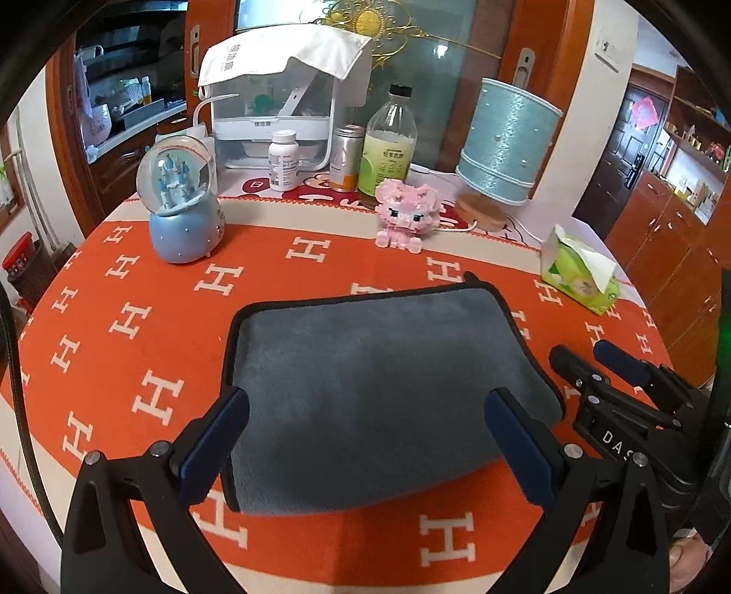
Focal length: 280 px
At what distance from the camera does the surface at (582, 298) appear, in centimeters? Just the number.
34.1

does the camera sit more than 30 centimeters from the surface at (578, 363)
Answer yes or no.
No

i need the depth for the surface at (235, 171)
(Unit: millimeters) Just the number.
476

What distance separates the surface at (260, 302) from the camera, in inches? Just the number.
10.3

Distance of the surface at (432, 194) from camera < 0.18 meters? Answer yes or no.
No

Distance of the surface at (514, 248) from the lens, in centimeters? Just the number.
41.5

